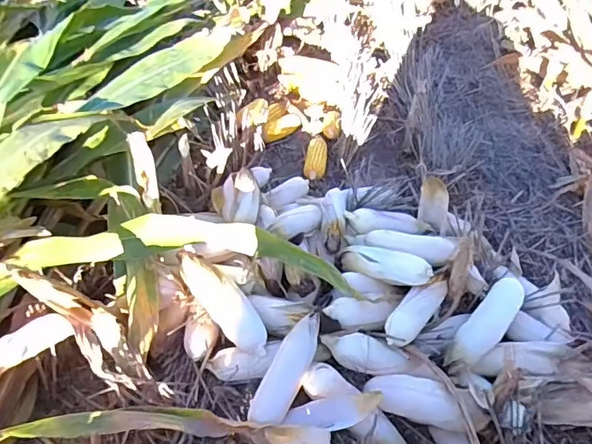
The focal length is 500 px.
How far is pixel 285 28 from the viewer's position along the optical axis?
171.3 centimetres

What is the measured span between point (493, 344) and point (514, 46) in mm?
1340

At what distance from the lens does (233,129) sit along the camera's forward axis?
124.1 cm

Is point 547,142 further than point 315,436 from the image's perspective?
Yes

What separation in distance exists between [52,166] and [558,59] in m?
1.613

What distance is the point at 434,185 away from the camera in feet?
3.639

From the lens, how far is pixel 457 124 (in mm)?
1523

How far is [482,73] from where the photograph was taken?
1.755 m

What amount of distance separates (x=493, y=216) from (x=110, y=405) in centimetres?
93.5

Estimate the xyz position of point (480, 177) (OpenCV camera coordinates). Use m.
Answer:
(0.481, -0.115, 1.295)

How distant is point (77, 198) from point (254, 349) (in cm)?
46.2

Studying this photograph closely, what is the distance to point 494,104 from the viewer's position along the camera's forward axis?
1.612 metres

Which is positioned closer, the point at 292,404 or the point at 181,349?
the point at 292,404

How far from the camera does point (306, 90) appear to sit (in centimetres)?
159.6

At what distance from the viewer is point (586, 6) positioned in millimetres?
2037

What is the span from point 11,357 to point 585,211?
48.11 inches

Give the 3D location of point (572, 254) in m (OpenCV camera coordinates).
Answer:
(0.620, 0.073, 1.113)

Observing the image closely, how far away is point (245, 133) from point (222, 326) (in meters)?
0.544

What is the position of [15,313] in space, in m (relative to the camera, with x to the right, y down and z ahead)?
(-0.511, 0.166, 0.902)

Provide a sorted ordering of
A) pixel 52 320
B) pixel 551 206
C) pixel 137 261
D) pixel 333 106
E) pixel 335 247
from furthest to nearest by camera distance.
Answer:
pixel 333 106
pixel 551 206
pixel 335 247
pixel 137 261
pixel 52 320

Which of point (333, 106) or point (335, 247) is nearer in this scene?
point (335, 247)

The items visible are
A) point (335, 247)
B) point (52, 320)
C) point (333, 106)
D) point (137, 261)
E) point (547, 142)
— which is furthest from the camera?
point (333, 106)

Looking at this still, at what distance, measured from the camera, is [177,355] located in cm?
92.6
